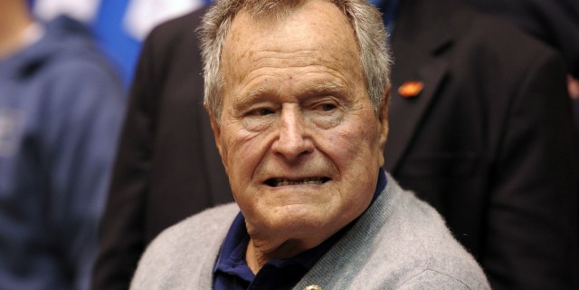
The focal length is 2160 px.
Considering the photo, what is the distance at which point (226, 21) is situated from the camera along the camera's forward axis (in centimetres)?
508

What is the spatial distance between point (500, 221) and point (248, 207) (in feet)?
5.09

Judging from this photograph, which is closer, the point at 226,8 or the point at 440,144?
the point at 226,8

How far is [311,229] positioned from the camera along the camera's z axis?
4.72 m

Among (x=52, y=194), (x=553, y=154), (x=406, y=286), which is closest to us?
(x=406, y=286)

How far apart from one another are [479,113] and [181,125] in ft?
3.40

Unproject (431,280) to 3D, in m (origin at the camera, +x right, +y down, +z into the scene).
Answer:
(0.30, 0.29, 4.56)

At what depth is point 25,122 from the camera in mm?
9242

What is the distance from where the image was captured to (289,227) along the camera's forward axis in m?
4.71

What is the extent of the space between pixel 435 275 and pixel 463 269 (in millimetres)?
112

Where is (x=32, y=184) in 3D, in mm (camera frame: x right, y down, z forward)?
(-1104, 169, 9250)

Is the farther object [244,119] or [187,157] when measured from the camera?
[187,157]

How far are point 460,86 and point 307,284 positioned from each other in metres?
1.83

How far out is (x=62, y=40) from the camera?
390 inches

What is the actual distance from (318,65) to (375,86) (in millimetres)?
264

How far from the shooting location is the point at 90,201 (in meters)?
9.33

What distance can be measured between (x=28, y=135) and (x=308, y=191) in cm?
465

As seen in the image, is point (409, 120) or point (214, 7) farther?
point (409, 120)

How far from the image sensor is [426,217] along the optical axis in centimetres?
505

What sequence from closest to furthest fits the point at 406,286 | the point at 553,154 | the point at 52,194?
the point at 406,286
the point at 553,154
the point at 52,194

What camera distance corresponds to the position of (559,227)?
632 centimetres

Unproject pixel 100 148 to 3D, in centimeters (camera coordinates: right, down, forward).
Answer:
(-81, 1, 931)

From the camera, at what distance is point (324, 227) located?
475cm
